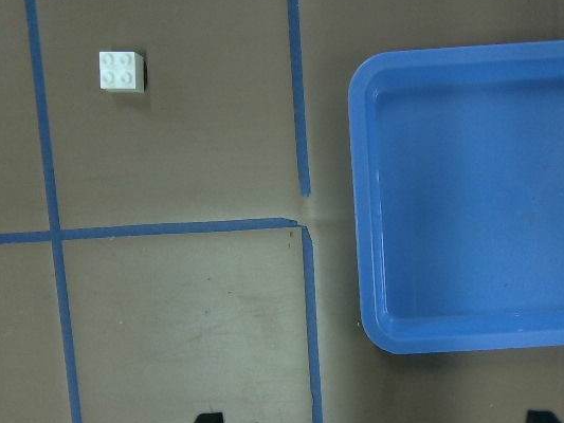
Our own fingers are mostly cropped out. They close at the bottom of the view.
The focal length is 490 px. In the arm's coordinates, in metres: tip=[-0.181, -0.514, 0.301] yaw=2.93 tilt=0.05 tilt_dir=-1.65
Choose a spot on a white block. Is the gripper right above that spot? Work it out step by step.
White block: pixel (121, 69)
Where the gripper would land: (358, 285)
Error right in the image: about -0.201 m
Error up in the image: about 0.193 m
Image right, in the arm's axes = (cos(yaw), sin(yaw)) = (cos(2.93), sin(2.93)) = (-0.978, 0.210)
Image up, in the arm's axes = (-sin(yaw), cos(yaw)) = (-0.210, -0.978)
Move = error right * image right + error up * image up = -0.201 * (-0.978, 0.210) + 0.193 * (-0.210, -0.978) = (0.156, -0.231) m
Goal = tip + move = (-0.181, -0.514) + (0.156, -0.231) = (-0.025, -0.745) m
Length of the move = sqrt(0.156^2 + (-0.231)^2) = 0.279 m
Lined up (within 0.02 m)? 0.279 >= 0.02, so no
